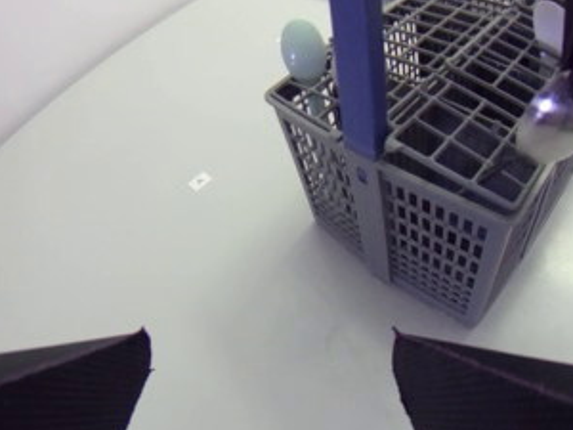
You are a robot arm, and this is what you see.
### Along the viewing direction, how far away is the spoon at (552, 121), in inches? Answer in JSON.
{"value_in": 4.1}

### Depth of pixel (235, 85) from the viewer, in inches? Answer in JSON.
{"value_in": 18.1}

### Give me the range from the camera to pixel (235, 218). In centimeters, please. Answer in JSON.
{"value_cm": 34.3}

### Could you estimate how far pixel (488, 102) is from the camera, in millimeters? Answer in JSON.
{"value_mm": 189}

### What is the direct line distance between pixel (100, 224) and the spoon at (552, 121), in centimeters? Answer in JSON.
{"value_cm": 37.4}

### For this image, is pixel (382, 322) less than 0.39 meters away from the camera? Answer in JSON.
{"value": true}

